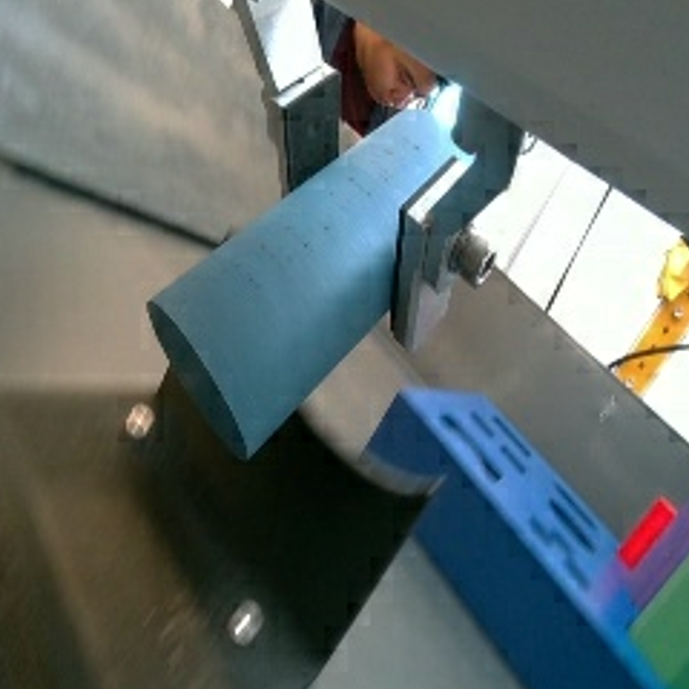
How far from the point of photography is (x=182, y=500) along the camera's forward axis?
0.570 ft

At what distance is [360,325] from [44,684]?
0.333ft

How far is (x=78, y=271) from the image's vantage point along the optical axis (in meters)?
0.25

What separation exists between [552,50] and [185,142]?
38.6cm

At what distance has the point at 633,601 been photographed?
31.2 centimetres

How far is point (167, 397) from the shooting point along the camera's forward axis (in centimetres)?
20.6

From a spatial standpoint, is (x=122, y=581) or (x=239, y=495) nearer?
(x=122, y=581)

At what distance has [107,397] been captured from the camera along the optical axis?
18.6 centimetres

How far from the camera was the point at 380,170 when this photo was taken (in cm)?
12.4

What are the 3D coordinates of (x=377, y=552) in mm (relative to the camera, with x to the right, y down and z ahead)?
(11, 53, 153)

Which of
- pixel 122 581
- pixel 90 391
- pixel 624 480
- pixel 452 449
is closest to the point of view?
pixel 122 581

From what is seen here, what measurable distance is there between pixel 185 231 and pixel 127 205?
56 millimetres

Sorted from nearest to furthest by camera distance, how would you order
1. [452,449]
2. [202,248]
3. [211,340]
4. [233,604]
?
[211,340], [233,604], [452,449], [202,248]

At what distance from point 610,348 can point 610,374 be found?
4.463 feet

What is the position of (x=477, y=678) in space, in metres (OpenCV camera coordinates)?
(0.069, 0.131, 0.231)

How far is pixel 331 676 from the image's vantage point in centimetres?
17.3

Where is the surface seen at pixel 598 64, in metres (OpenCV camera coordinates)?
(0.036, -0.029, 0.063)

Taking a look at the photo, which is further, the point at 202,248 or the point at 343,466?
the point at 202,248

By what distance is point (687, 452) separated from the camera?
0.47 m

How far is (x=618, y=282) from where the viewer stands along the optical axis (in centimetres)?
170.6

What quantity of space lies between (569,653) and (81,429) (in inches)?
10.04

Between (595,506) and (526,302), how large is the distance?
0.630 feet

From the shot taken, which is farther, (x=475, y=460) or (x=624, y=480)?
(x=624, y=480)
